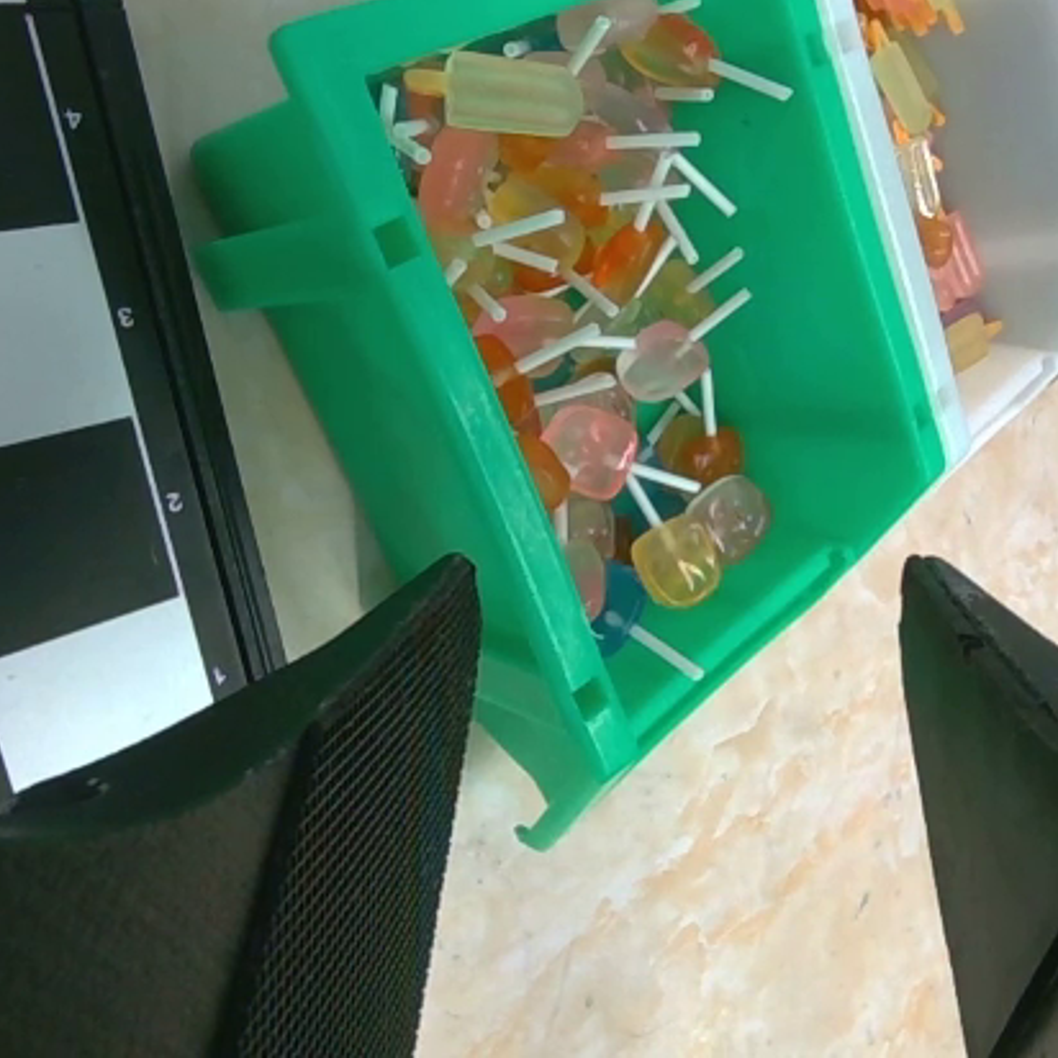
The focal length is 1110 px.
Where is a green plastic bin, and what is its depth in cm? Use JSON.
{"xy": [322, 260], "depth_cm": 18.4}
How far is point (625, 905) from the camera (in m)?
0.317
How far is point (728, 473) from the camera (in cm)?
30.2
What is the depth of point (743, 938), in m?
0.351
